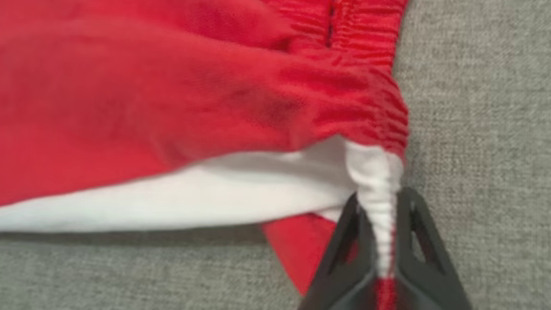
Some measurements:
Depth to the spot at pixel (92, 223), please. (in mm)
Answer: 133 millimetres
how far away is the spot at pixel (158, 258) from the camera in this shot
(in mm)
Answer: 124 millimetres
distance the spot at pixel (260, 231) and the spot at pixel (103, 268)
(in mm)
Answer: 44 millimetres
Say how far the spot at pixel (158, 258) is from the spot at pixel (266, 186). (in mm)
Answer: 34 millimetres
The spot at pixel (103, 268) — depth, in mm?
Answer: 129 millimetres
